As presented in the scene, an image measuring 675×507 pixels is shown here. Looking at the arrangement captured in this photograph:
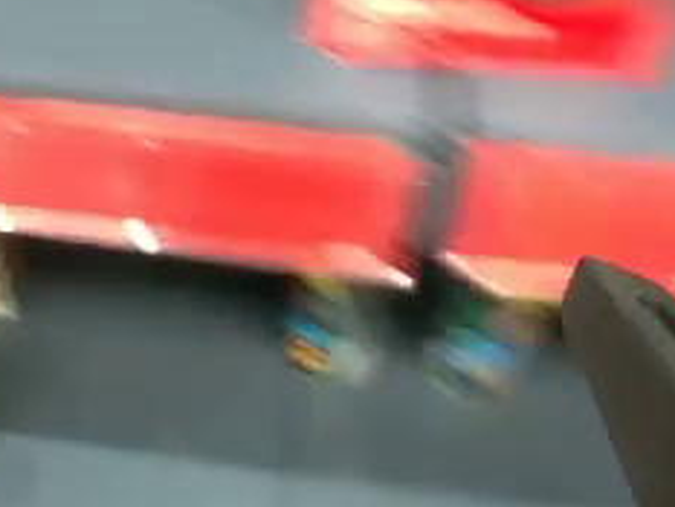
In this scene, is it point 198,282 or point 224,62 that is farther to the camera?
point 198,282

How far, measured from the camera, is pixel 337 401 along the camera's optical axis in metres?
0.73

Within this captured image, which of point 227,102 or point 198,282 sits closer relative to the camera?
point 227,102

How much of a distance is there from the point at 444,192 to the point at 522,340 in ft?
1.50

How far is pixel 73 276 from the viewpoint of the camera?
762mm

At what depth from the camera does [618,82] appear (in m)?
0.33

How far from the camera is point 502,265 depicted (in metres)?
0.33

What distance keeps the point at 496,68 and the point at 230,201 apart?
96 mm

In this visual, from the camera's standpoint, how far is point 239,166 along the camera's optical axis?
30.2 cm

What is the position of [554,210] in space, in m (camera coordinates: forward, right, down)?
(0.319, 0.065, -0.013)

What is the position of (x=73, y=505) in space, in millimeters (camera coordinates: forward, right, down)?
(637, -183, 176)

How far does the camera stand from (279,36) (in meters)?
0.32

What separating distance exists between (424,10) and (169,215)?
0.10 m

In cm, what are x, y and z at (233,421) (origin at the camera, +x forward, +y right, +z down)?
(70.3, -7.9, 12.5)

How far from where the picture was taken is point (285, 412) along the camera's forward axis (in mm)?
718

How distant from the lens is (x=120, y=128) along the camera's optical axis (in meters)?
0.29

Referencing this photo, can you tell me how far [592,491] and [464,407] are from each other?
10.5cm

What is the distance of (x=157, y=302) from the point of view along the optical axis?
2.498 ft

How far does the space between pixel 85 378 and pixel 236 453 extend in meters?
0.13

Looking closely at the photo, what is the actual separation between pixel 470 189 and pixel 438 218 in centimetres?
1.3
